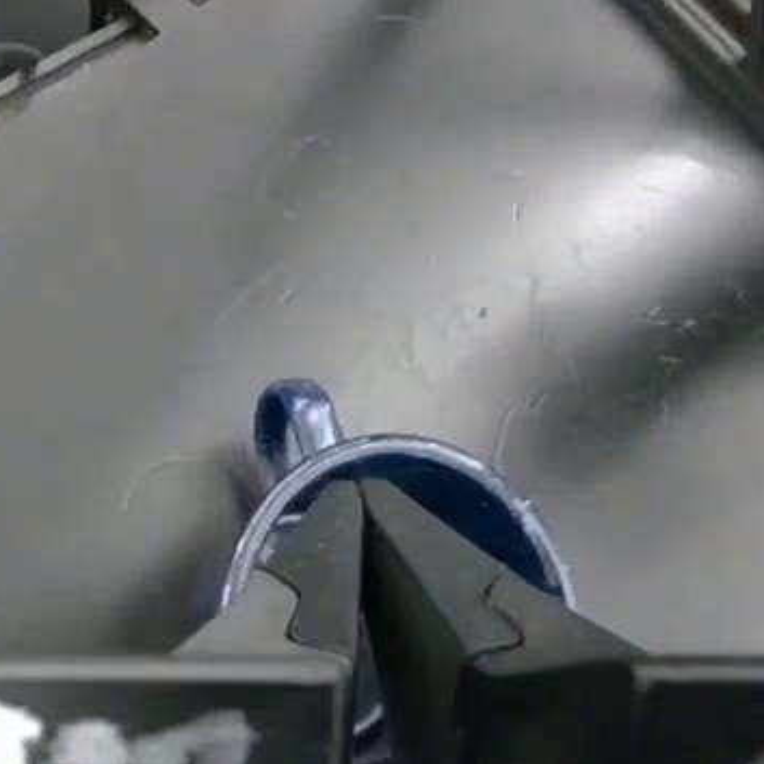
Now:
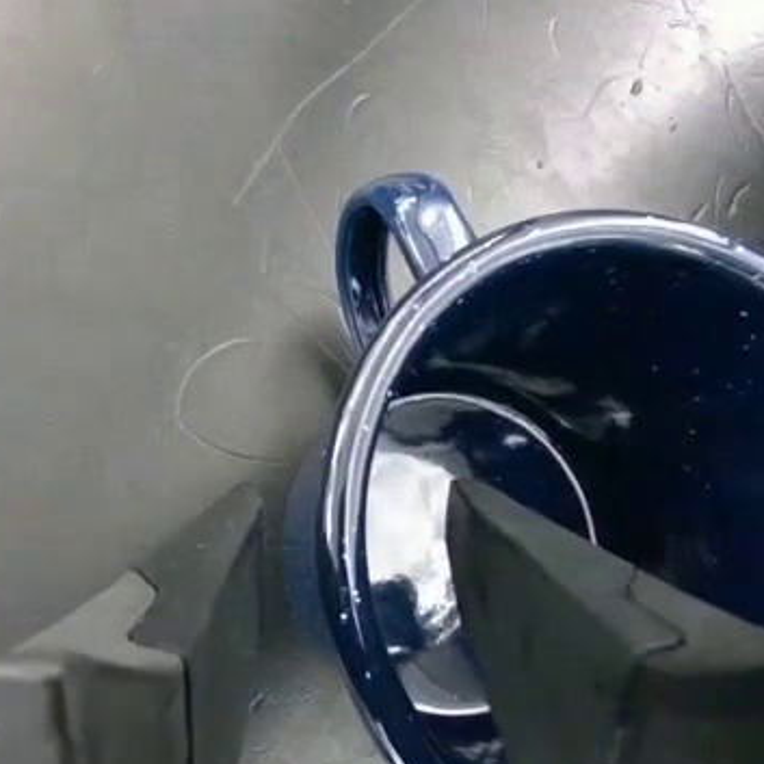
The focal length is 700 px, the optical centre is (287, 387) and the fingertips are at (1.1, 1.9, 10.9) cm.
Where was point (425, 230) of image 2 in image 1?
[309, 430]
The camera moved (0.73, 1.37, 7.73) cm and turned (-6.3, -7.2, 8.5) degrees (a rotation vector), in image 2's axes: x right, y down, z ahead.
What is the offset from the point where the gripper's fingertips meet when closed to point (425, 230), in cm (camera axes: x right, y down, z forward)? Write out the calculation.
In image 1: (309, 430)
Lens distortion: small
Corrected for the turn = (309, 430) rotated by (6.3, 7.2, -8.5) degrees = (398, 343)
Shift in y = 343 − 230 = 113 px
Pixels from centre = 343 − 387 = -44 px
Depth = (focal length × move down − pixels from centre × move ahead) / shift = (700 × 1.37 − (-44) × 7.73) / 113 = (959 − (-340.12)) / 113 = 1299.12 / 113 = 11.5 cm
Right of the camera = (x − centre x) × depth / focal length = (425 − 287) × 11.5 / 700 = 2.3 cm
Down from the camera = (y − centre y) × depth / focal length = (230 − 387) × 11.5 / 700 = -2.6 cm
From the fingertips = (right, down, depth) − fingertips = (2.3, -2.6, 11.5) − (1.1, 1.9, 10.9) = (1.2, -4.5, 0.6) cm
Would closing now pinch that exact spot? no
